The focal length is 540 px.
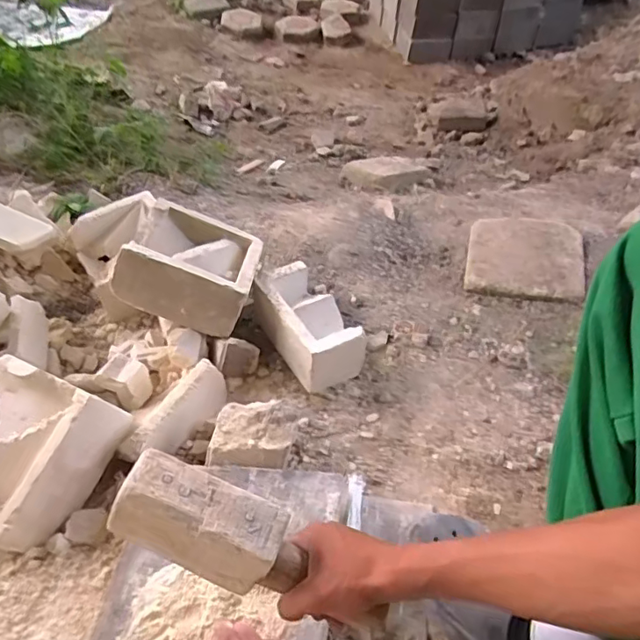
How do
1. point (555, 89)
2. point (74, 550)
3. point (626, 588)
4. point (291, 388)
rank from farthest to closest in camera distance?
point (555, 89), point (291, 388), point (74, 550), point (626, 588)

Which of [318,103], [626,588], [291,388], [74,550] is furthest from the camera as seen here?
[318,103]

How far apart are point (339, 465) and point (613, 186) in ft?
3.200

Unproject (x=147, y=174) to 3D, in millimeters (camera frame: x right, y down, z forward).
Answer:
(-400, -338, 1242)

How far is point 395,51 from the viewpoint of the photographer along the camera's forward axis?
7.767 ft

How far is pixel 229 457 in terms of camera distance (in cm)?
68.9

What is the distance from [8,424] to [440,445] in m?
0.586

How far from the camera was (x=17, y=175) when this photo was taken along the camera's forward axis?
1.220 metres

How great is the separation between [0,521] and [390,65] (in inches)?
88.82

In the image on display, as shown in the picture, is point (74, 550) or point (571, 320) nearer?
point (74, 550)

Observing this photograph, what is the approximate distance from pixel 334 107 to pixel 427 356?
1479 millimetres

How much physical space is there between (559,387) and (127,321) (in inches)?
28.90

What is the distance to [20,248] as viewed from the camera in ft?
3.130

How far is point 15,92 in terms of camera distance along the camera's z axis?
1398mm

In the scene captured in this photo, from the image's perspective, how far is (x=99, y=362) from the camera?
2.906ft

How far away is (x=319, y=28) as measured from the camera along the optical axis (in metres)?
2.404

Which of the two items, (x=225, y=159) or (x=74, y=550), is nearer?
(x=74, y=550)

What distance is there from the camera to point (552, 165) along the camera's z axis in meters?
1.591

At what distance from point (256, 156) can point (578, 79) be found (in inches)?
40.62

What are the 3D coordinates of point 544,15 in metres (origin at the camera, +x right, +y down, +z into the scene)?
(0.973, -1.320, 2.348)

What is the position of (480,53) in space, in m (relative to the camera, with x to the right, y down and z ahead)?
(0.741, -1.232, 2.497)

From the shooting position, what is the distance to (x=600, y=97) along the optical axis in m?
1.585

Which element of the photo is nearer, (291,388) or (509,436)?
(509,436)
